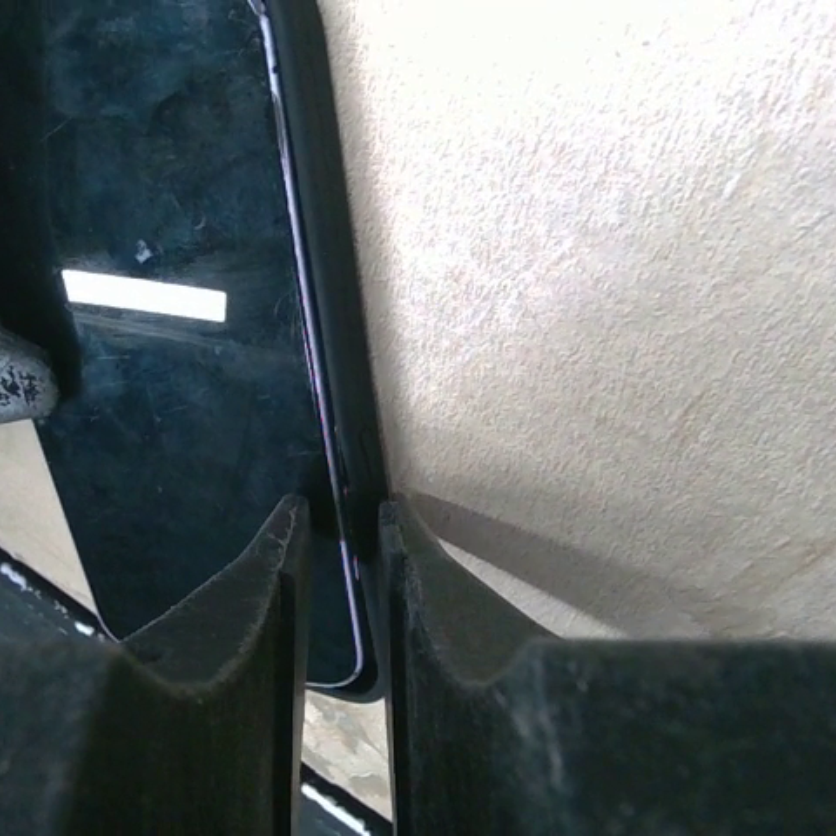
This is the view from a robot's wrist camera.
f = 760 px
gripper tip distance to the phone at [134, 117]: 8.1 cm
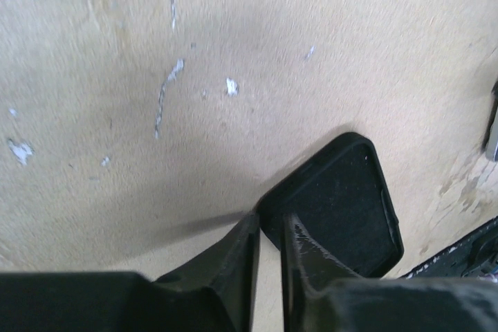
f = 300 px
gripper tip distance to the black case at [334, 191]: 4.1 cm
